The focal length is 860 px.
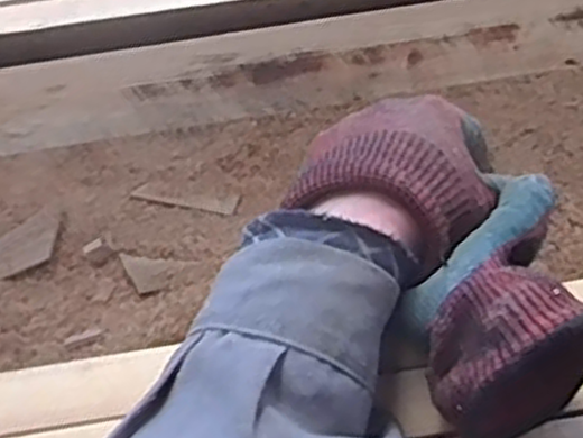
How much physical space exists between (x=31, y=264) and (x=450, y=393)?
727 mm

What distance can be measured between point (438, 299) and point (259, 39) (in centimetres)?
21.4

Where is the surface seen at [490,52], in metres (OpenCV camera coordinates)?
(0.121, -0.101, 0.514)

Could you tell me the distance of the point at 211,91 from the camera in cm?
52.0

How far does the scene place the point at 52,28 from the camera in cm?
52.9

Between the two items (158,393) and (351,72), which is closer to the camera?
(158,393)

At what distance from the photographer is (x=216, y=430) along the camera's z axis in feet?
1.074

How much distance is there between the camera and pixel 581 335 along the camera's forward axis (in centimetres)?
35.4

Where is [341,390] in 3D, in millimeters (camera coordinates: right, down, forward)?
(21, 70, 362)

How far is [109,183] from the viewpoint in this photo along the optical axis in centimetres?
105.0

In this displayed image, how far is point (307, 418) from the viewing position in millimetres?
352

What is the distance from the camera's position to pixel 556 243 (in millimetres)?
989

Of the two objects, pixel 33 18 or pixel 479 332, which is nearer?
pixel 479 332

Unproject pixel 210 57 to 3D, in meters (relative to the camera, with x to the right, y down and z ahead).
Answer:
(-0.049, -0.098, 0.517)

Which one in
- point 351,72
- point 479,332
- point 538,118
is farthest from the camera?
point 538,118

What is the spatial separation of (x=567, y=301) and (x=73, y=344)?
0.693 metres

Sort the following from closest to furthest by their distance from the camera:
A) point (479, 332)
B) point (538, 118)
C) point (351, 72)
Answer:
point (479, 332) → point (351, 72) → point (538, 118)

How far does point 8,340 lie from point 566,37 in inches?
27.39

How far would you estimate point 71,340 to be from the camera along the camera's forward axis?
948mm

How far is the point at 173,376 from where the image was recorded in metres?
0.371

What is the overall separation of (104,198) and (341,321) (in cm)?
71.8

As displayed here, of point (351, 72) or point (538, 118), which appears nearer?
point (351, 72)
